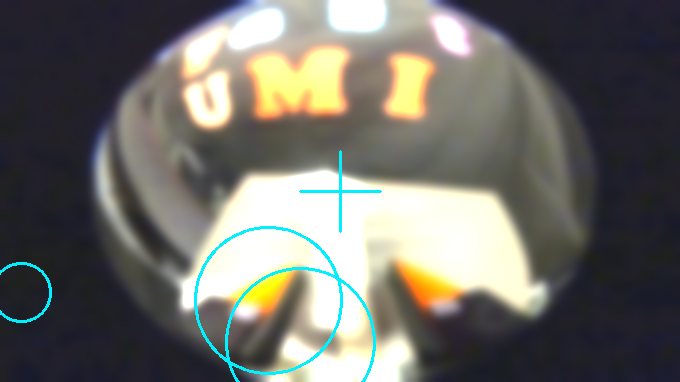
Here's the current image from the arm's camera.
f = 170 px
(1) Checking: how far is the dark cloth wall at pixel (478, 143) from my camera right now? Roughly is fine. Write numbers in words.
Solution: Sixty-nine centimetres.
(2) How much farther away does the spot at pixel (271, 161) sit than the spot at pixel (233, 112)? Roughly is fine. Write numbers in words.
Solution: Twenty-four centimetres.
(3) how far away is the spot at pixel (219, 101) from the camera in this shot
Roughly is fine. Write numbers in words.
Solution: Fifty-two centimetres.
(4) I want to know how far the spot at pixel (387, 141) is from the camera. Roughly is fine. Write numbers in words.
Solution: Seventy-six centimetres.
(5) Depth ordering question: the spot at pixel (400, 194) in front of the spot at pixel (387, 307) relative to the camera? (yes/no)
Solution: No.
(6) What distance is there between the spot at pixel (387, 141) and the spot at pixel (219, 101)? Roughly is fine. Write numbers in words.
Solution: Eighty-five centimetres.
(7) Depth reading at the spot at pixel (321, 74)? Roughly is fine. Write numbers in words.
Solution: Fifty centimetres.
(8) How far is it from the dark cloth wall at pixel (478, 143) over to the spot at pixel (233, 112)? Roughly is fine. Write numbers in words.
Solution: One hundred twenty-five centimetres.
